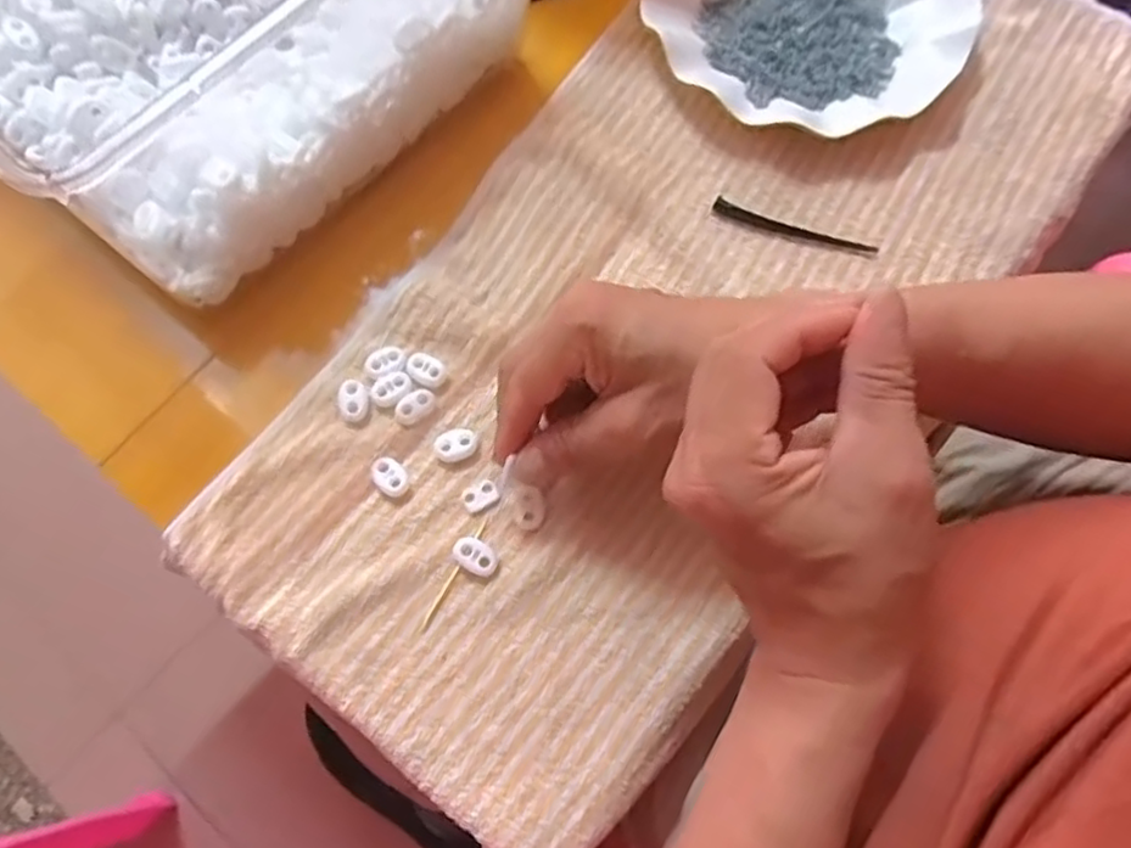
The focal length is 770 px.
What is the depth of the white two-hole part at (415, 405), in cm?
39.6
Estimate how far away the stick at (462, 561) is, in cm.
37.7
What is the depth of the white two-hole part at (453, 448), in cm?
39.1
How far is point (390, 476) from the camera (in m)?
0.386
